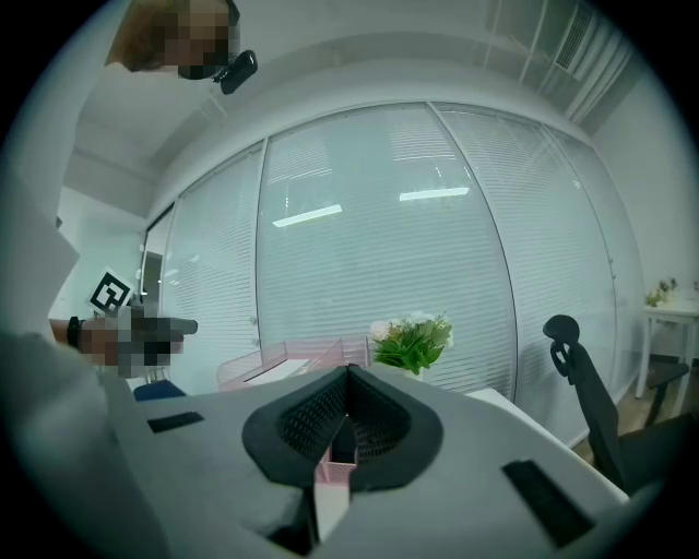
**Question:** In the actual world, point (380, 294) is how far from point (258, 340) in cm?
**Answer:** 57.3

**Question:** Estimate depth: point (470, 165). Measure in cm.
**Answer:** 60.8

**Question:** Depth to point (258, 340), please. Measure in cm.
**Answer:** 66.3

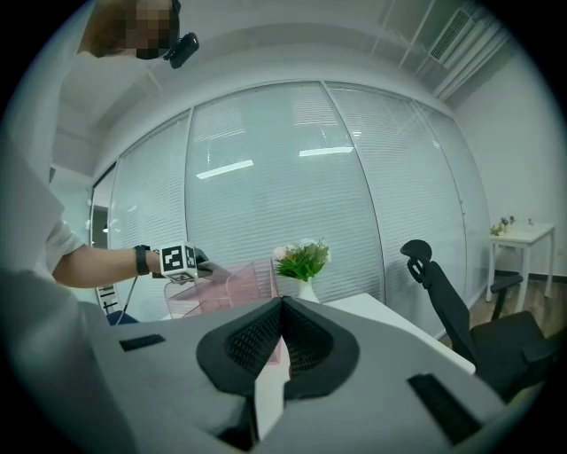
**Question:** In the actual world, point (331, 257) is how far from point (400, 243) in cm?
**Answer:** 45.9

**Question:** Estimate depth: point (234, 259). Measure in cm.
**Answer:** 66.8

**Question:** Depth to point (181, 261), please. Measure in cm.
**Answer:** 24.3

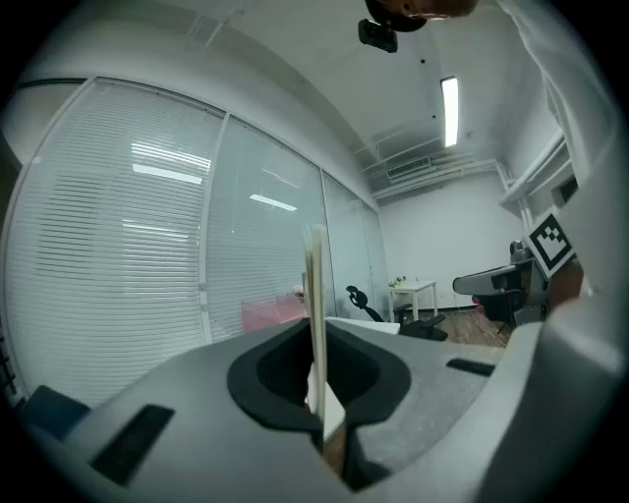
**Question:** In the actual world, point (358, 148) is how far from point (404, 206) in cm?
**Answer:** 180.4

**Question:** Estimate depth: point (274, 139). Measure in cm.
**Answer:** 113.6

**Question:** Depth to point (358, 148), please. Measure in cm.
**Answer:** 273.9

